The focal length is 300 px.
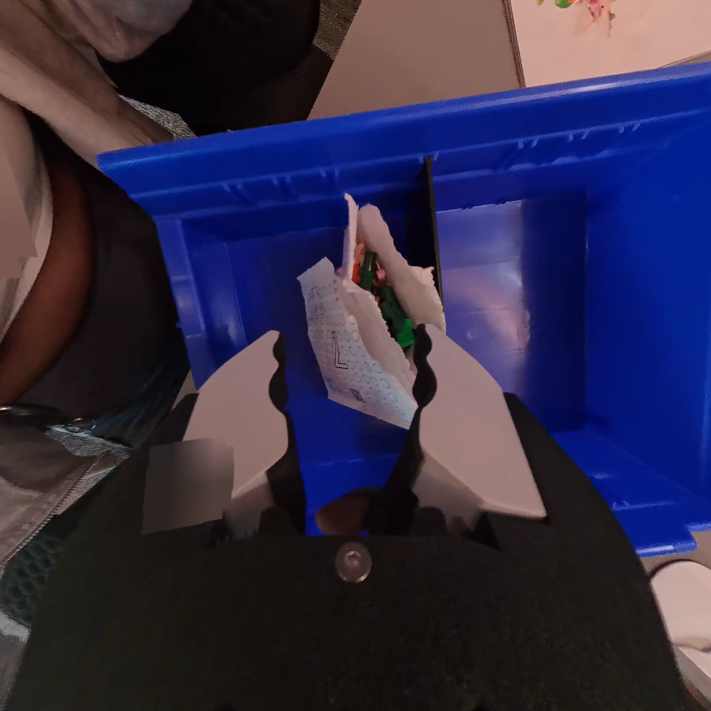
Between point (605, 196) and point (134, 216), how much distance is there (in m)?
0.378

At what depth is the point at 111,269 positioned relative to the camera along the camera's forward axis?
0.258 metres

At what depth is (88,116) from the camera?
196 mm

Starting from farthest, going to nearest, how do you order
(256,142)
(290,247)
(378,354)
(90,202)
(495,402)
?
(90,202) → (290,247) → (378,354) → (256,142) → (495,402)

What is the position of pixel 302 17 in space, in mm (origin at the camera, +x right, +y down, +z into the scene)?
(-39, -253, 223)

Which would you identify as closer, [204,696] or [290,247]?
[204,696]

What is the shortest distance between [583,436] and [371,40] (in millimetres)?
321

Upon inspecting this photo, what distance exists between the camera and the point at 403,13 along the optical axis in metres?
0.193

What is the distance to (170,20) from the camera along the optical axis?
0.202 metres

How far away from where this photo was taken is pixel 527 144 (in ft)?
0.466

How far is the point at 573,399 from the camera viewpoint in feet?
0.783

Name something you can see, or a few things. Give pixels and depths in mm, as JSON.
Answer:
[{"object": "blue plastic bin", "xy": [634, 269], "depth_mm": 187}]

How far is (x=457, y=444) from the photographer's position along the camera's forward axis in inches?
2.93

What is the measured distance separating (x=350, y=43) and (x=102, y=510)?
27.7cm

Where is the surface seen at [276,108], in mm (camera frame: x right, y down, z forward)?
(-65, -205, 248)

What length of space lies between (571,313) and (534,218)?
7.7 centimetres

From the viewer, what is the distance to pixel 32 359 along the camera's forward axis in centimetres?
24.1

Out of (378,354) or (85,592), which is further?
(378,354)
